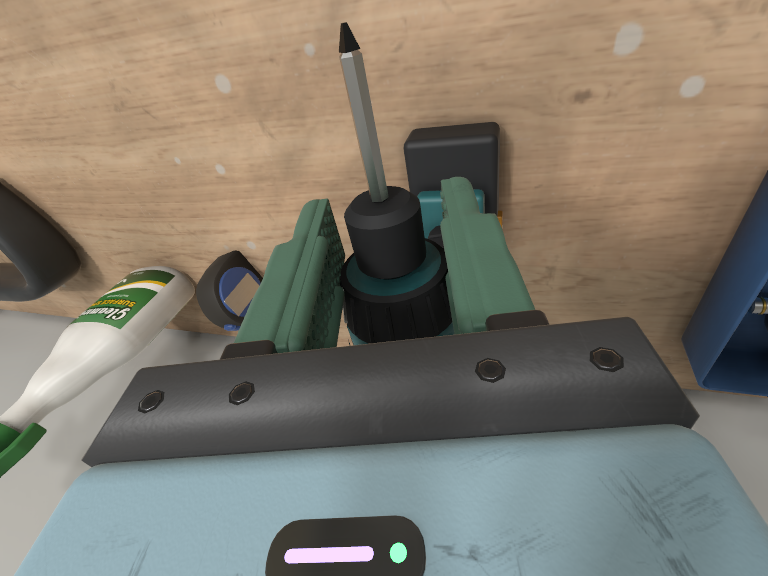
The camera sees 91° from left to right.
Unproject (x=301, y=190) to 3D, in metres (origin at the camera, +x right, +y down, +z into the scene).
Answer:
(-0.073, -0.086, 0.333)

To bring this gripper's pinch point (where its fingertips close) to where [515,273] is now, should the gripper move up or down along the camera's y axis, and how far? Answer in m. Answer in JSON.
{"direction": "down", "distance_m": 0.024}

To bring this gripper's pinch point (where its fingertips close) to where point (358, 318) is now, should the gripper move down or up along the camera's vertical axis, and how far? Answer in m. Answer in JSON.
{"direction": "down", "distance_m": 0.038}

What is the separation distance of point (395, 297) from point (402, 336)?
0.016 metres

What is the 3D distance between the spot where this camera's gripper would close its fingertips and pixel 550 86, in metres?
0.161

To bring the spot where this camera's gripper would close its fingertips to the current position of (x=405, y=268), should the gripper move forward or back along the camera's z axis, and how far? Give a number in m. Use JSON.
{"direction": "back", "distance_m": 0.023}

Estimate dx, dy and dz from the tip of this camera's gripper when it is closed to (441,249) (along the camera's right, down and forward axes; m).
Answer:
(0.020, 0.013, -0.007)

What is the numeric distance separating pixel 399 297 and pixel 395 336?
0.016 m

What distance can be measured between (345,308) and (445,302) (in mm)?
38

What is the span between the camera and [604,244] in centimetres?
29.0

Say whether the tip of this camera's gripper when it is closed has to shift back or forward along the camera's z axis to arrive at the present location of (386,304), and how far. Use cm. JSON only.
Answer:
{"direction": "back", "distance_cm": 2.4}

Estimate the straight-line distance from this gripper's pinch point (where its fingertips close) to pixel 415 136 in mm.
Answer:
129

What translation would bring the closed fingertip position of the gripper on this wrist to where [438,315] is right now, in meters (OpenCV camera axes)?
(0.017, 0.037, -0.016)

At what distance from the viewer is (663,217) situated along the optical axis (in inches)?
10.43

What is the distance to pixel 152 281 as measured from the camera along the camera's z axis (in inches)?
17.18

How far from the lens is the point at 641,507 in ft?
0.140

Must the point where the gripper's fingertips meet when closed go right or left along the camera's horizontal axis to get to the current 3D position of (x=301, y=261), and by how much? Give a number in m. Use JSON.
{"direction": "left", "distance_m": 0.027}

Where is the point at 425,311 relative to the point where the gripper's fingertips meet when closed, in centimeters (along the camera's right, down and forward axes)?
(1.2, 3.5, -2.0)

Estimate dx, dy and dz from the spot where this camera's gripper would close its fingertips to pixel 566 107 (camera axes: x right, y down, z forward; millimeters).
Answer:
(113, -86, 85)

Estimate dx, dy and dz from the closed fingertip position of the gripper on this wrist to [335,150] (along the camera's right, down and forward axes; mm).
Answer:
(-41, -82, 148)
